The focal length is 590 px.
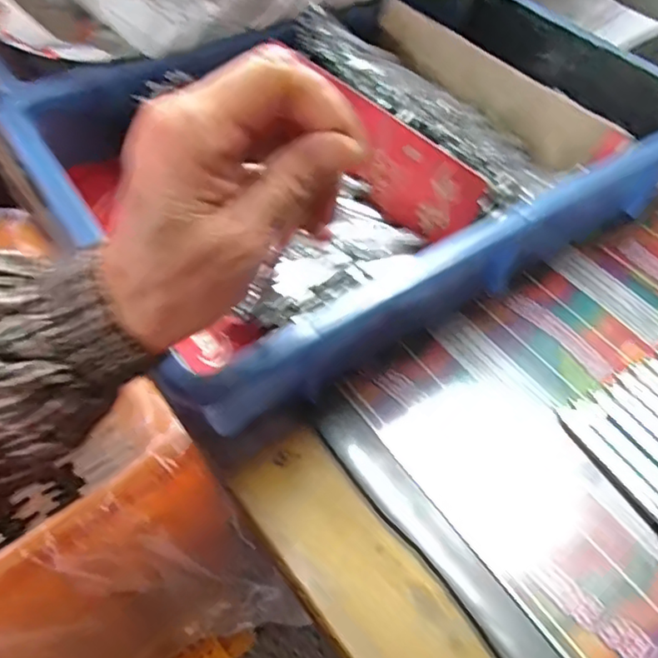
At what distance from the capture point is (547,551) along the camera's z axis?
30.2cm

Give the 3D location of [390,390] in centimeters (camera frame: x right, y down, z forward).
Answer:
(3.8, 3.8, 36.0)

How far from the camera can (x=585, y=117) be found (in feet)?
1.332

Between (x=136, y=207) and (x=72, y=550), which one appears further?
(x=72, y=550)

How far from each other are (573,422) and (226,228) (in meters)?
0.240

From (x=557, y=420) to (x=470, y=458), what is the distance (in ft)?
0.194

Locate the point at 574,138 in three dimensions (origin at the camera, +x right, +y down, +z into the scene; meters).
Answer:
(0.172, -0.133, 0.413)

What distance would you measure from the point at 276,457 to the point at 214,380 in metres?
0.077

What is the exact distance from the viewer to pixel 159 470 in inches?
18.66

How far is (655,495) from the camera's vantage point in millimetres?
309

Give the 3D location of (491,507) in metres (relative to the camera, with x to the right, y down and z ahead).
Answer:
(0.090, 0.099, 0.320)

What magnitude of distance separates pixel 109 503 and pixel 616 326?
1.255 ft

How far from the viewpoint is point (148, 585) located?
1.729 feet

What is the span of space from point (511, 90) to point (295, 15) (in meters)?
0.181

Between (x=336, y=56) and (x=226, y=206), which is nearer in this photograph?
(x=226, y=206)

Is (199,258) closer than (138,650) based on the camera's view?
Yes

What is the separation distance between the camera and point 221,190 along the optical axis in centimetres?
20.4

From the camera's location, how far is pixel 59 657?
514 millimetres

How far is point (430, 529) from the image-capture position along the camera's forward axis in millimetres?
306

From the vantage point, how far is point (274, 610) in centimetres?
61.2

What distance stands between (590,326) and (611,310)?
0.022 meters

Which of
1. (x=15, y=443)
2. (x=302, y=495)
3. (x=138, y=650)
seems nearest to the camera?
(x=15, y=443)

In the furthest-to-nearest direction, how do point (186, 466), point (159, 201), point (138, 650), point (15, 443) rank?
point (138, 650)
point (186, 466)
point (15, 443)
point (159, 201)
